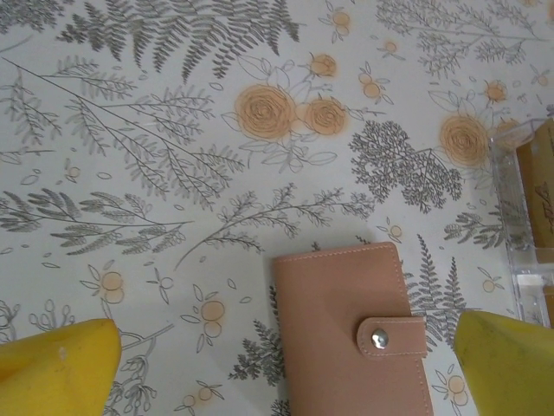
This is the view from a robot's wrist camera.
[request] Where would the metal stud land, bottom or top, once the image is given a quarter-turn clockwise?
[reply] Bottom.
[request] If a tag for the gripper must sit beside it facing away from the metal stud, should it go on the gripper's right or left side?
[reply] Left.
